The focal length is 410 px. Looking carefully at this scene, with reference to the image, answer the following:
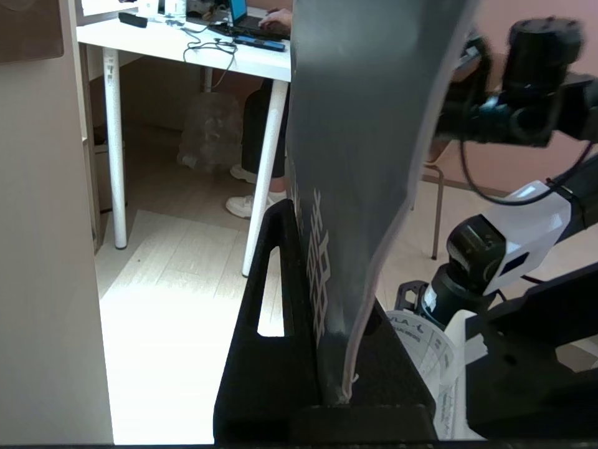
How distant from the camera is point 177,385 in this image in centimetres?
103.3

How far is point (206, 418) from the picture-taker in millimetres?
984

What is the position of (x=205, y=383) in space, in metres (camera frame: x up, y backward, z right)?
(-0.433, -1.063, -0.253)

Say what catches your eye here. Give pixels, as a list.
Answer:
- sign (359,156)

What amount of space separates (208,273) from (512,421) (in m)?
1.269

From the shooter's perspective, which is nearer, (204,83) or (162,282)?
(162,282)

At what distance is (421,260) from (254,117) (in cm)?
90.5

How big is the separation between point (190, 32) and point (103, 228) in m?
0.771

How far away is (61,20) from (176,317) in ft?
3.414

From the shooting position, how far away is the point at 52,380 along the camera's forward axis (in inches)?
17.48

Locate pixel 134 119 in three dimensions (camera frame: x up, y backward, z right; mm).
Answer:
(593, -2211, -930)

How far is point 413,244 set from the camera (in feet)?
5.941

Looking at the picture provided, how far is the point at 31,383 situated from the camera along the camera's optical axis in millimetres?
414

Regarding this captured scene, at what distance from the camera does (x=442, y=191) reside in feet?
7.370

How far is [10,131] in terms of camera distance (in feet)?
0.976

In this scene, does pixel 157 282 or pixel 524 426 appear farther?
pixel 157 282

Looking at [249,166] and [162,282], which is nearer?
[162,282]

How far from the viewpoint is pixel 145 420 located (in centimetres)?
93.7
